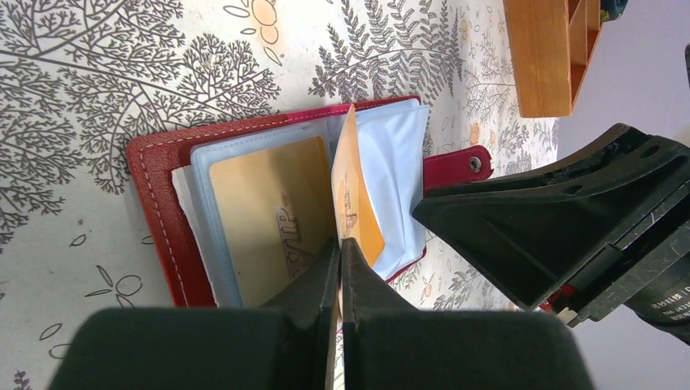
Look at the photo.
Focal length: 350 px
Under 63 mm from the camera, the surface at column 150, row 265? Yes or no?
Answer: no
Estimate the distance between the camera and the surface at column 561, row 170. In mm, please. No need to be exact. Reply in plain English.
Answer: Roughly 197 mm from the viewpoint.
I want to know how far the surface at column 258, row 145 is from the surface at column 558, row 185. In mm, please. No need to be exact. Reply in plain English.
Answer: That's roughly 145 mm.
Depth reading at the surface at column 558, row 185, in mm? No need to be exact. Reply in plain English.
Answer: Roughly 172 mm.
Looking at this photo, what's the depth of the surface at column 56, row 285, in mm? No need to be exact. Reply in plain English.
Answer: Roughly 92 mm.
